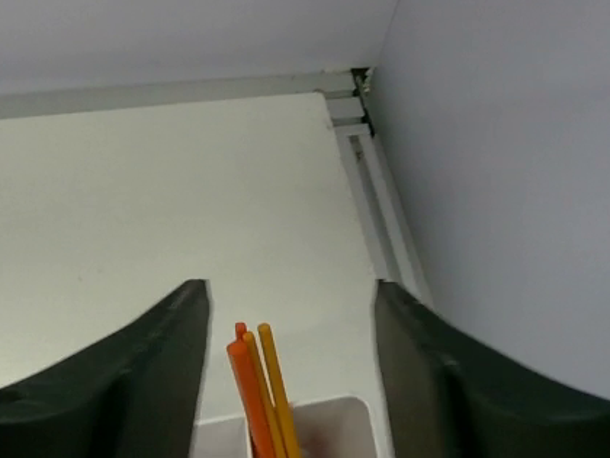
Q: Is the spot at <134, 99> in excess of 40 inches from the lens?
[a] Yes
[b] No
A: b
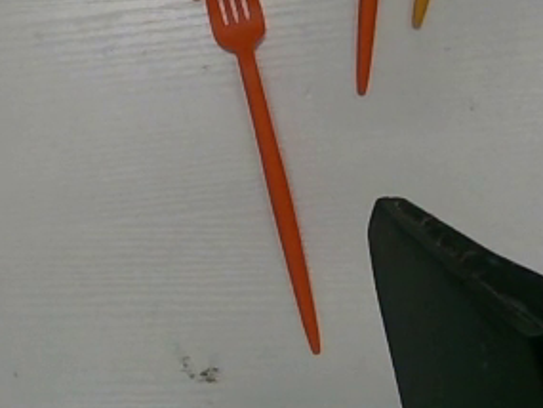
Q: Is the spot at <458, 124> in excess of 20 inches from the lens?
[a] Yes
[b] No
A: b
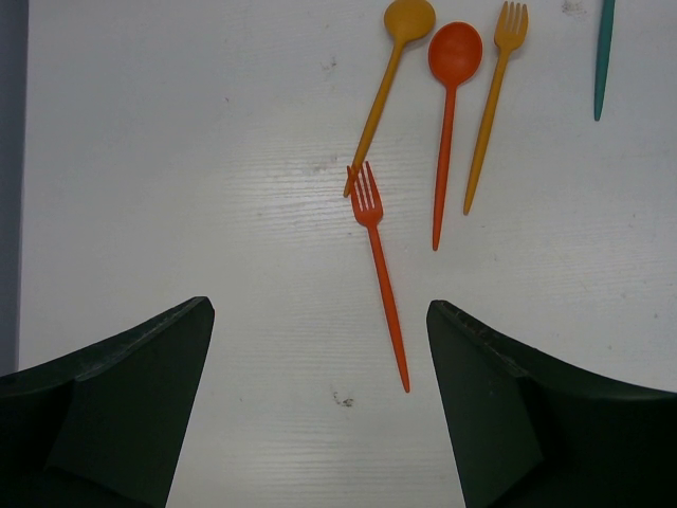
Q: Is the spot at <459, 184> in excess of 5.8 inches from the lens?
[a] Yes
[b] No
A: a
